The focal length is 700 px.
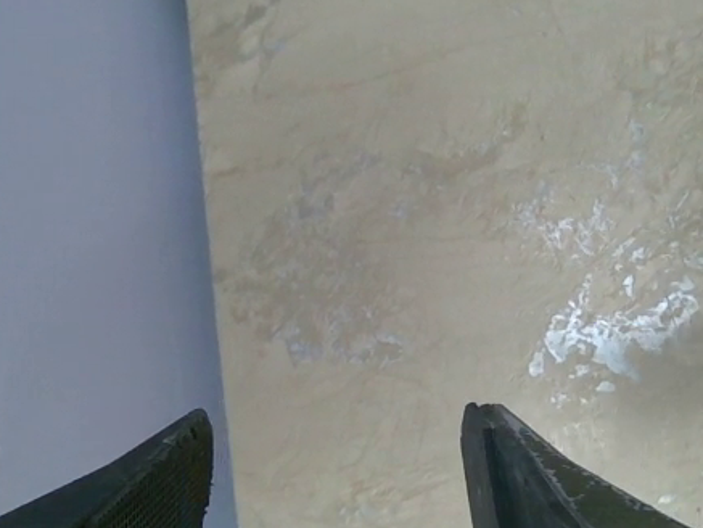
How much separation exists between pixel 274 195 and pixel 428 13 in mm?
133

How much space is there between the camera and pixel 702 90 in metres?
0.304

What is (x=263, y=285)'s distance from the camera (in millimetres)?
411

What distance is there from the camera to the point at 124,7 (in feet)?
1.491

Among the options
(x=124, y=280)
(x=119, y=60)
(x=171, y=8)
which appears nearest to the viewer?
(x=124, y=280)

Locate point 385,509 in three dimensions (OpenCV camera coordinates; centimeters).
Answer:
(1.6, 12.5, 35.3)

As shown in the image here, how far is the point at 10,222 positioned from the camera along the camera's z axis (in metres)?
0.350

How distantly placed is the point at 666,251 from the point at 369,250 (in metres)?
0.150

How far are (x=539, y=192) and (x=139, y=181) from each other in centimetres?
23.7

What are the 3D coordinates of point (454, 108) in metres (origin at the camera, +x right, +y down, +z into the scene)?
(0.052, -0.081, 0.365)

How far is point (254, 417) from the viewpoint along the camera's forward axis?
40.1cm

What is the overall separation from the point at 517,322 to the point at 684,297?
75 millimetres

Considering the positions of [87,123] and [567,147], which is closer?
[567,147]

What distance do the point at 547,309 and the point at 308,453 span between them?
153 mm

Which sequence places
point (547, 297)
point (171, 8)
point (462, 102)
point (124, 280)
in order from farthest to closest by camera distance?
point (171, 8) > point (124, 280) > point (462, 102) > point (547, 297)

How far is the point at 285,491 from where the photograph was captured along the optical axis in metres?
0.385

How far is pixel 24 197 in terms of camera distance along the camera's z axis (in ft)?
1.178

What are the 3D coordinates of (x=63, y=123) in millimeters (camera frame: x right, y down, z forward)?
(-158, -77, 391)

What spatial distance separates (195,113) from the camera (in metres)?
0.484

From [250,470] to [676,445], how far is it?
22.9 cm

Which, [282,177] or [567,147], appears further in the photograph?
[282,177]

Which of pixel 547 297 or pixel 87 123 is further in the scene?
pixel 87 123

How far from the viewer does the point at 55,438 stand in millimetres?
341
